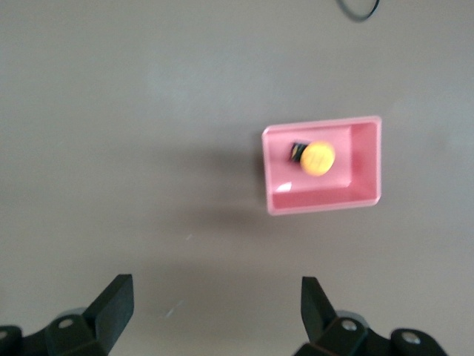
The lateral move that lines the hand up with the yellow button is 11 centimetres right.
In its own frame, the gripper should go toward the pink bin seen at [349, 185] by 18 centimetres right and 2 centimetres up.
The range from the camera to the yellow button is 34 centimetres.
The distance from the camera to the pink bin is 43 centimetres.
